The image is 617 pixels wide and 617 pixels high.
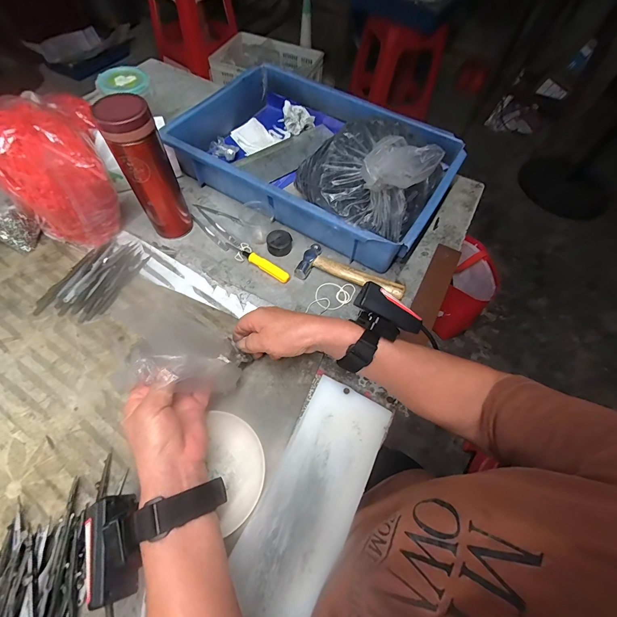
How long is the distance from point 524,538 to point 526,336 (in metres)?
1.216

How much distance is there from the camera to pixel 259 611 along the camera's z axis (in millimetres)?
282

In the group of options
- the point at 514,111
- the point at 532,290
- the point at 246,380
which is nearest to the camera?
the point at 246,380

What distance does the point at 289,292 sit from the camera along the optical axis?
0.465 meters

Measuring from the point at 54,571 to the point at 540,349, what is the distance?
4.590 feet

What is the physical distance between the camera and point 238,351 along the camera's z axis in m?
0.382

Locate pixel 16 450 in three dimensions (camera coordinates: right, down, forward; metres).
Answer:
(-0.318, 0.154, 0.346)

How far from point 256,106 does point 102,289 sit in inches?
19.24

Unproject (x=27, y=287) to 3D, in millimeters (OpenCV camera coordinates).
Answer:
(-393, -29, 444)

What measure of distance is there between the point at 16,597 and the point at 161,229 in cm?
42.0

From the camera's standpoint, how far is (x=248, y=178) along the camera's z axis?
1.530 feet

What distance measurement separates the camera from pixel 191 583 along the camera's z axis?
8.79 inches

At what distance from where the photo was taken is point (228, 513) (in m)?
0.323

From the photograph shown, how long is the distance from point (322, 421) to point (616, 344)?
1449 millimetres

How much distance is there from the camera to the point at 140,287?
45.5 centimetres

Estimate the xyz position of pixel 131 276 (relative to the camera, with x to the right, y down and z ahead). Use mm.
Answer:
(-257, -47, 461)

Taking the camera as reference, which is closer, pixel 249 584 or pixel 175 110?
pixel 249 584

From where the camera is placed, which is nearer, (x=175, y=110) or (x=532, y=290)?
(x=175, y=110)

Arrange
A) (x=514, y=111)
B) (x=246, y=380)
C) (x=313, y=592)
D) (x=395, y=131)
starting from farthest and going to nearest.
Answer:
(x=514, y=111) > (x=395, y=131) > (x=246, y=380) > (x=313, y=592)

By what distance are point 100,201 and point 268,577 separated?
480 millimetres

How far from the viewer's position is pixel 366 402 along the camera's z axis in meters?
0.380

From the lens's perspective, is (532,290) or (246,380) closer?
(246,380)

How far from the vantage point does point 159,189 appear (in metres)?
0.435
